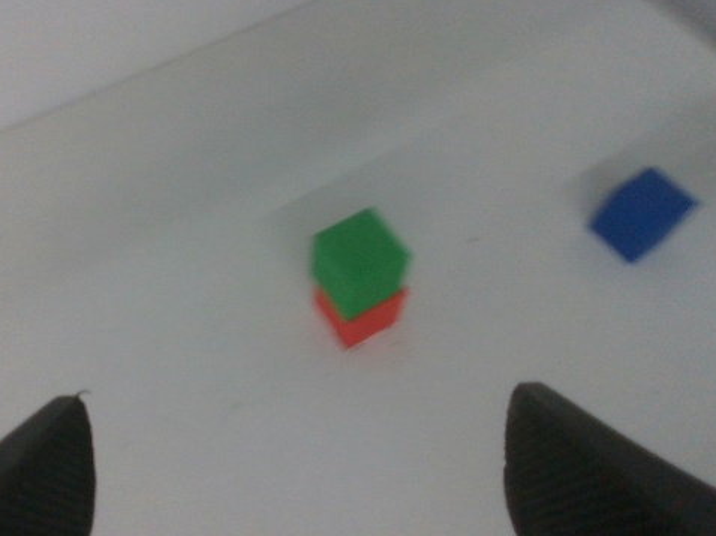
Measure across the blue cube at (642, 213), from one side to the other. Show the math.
Real span ≈ 5.3 cm
Edge pixels: (615, 189), (666, 236)
Span in the image = sqrt((666 - 615)^2 + (236 - 189)^2) = 69 px
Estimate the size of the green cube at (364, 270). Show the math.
Real span ≈ 6.7 cm
Edge pixels: (335, 224), (383, 300)
Span in the image = sqrt((383 - 335)^2 + (300 - 224)^2) = 90 px
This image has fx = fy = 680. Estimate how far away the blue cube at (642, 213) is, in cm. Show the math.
Depth = focal length * real span / span in the image = 680 * 5.3 / 69 = 52.2 cm
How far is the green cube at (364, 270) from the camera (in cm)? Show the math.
Depth = focal length * real span / span in the image = 680 * 6.7 / 90 = 50.6 cm
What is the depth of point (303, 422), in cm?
50.7
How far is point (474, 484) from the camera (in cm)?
48.2
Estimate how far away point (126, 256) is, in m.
0.589
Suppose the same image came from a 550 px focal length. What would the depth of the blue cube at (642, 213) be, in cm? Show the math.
Depth = focal length * real span / span in the image = 550 * 5.3 / 69 = 42.2 cm
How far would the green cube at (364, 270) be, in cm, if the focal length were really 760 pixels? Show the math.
Depth = focal length * real span / span in the image = 760 * 6.7 / 90 = 56.6 cm
